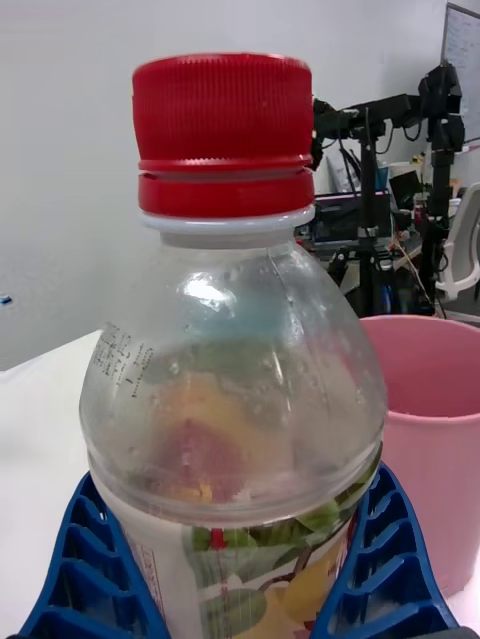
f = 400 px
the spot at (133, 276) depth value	1590 millimetres
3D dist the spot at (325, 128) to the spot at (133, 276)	989 millimetres
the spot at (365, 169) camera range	810 millimetres
